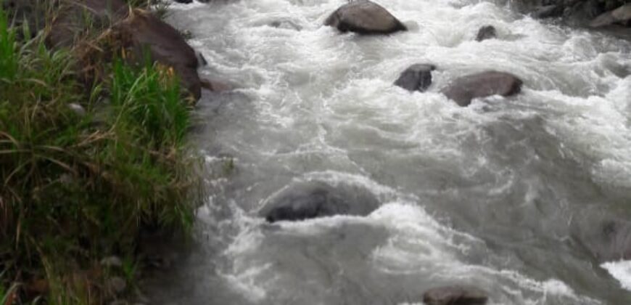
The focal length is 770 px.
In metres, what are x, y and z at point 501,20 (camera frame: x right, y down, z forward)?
(2.65, -1.88, 10.92)

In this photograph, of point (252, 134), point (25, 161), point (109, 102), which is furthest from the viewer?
point (252, 134)

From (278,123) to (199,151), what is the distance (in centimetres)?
105

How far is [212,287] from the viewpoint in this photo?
533 centimetres

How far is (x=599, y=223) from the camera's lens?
6176mm

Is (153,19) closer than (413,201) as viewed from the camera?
No

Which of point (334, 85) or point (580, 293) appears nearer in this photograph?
point (580, 293)

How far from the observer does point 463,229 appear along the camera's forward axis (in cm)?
607

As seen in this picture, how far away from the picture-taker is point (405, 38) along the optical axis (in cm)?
1009

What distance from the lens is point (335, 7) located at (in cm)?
1137

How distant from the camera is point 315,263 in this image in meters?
5.57

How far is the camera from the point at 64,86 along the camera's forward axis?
5.23 meters

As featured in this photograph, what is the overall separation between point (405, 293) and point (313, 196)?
1278mm

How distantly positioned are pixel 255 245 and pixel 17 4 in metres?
3.56

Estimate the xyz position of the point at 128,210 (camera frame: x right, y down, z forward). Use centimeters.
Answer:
(-125, 39, 509)

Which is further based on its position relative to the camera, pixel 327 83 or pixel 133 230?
pixel 327 83

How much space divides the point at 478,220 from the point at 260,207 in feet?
5.83

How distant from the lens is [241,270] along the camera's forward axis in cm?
549

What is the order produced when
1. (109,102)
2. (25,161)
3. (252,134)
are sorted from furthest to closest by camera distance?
1. (252,134)
2. (109,102)
3. (25,161)

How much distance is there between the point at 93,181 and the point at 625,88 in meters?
6.32

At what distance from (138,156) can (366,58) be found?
465cm

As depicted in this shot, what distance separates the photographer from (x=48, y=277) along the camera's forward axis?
442 centimetres

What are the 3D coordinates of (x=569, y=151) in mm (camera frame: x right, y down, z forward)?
(2434, -10, 7332)
